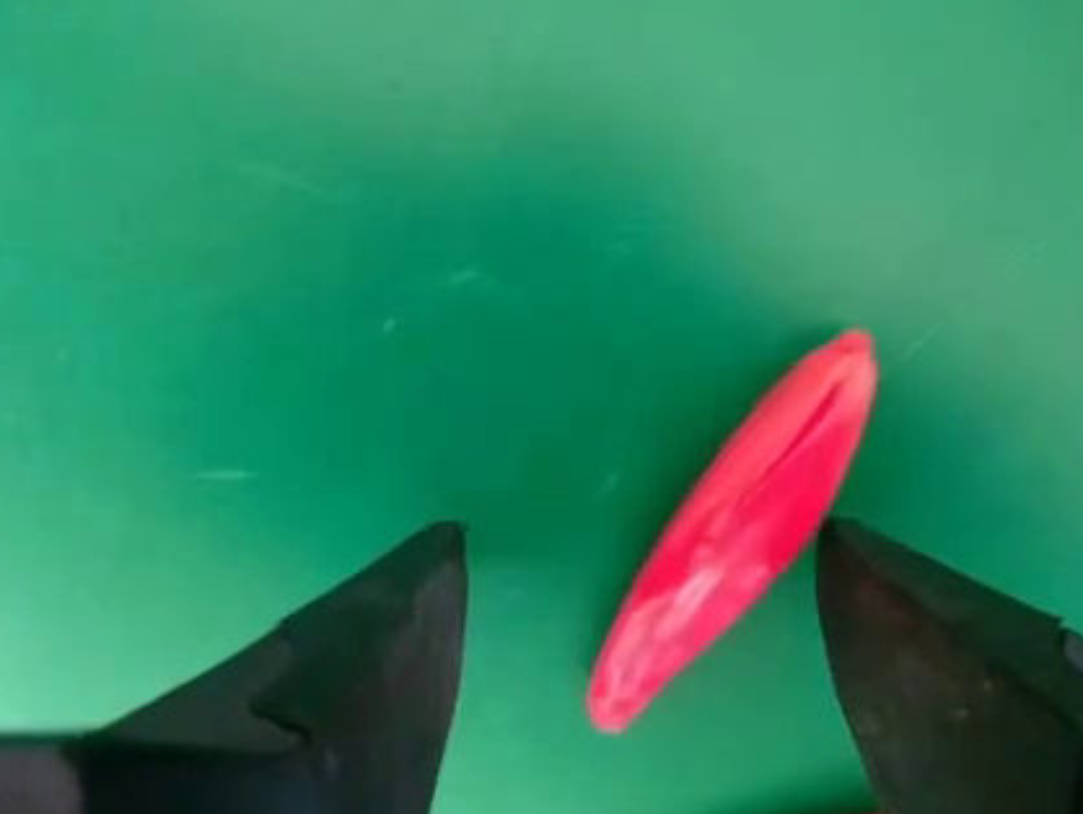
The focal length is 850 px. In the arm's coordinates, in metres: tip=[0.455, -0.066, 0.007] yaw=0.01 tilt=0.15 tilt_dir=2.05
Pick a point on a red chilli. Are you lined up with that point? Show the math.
Red chilli: at (739, 527)
Where the gripper would land: (646, 542)
Offset right in the image ≈ 0.012 m
Offset up in the image ≈ 0.003 m
Image right, in the arm's axes = (cos(yaw), sin(yaw)) = (cos(0.01), sin(0.01)) = (1.000, 0.010)
Image up, in the arm's axes = (-sin(yaw), cos(yaw)) = (-0.010, 1.000)
Move = offset right × image right + offset up × image up = 0.012 × (1.000, 0.010) + 0.003 × (-0.010, 1.000) = (0.012, 0.003) m
Goal = tip + move = (0.455, -0.066) + (0.012, 0.003) = (0.467, -0.063) m
Distance to move = √(0.012² + 0.003²) = 0.012 m
Lined up (within 0.02 m)? 0.012 < 0.02, so yes
